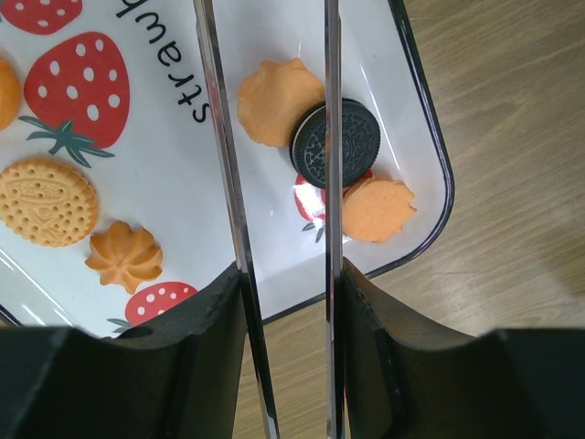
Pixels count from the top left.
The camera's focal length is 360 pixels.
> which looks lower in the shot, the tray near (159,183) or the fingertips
the fingertips
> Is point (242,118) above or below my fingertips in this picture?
above
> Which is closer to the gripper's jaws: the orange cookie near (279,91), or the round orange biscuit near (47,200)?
the orange cookie
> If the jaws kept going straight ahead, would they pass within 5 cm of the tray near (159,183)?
no
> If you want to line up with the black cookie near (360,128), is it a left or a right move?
right
